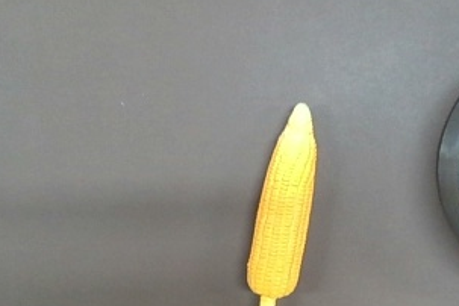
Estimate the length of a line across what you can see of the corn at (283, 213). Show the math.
Physical size ~ 4.7 cm
Edges: (258, 209), (308, 218)
Size in the image = sqrt((308 - 258)**2 + (218 - 209)**2) = 51 px
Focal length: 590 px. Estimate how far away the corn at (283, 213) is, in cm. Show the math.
Depth = focal length * physical size / size in the image = 590 * 4.7 / 51 = 54.4 cm
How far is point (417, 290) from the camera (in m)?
0.580
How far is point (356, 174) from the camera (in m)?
0.562
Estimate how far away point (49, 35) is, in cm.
54.9
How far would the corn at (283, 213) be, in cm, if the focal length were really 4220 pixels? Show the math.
Depth = focal length * physical size / size in the image = 4220 * 4.7 / 51 = 388.9 cm
